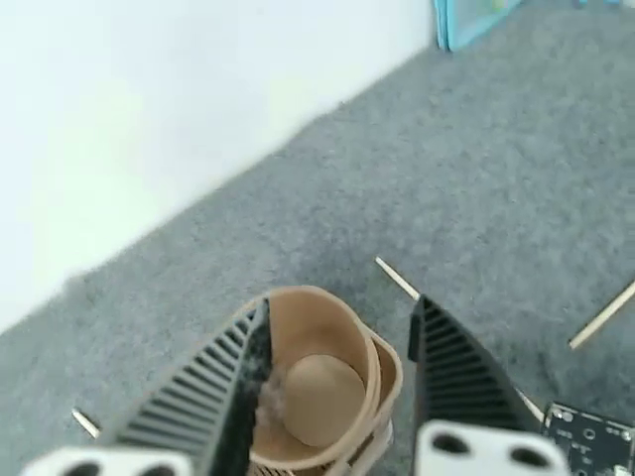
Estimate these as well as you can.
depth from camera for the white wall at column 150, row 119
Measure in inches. The depth is 15.8 in.
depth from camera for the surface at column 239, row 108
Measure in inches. The depth is 17.7 in.
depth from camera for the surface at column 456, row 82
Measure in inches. The depth is 19.9 in.
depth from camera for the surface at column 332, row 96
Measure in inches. The depth is 20.2 in.
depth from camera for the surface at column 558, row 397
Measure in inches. The depth is 13.2 in.
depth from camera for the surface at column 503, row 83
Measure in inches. The depth is 19.4 in.
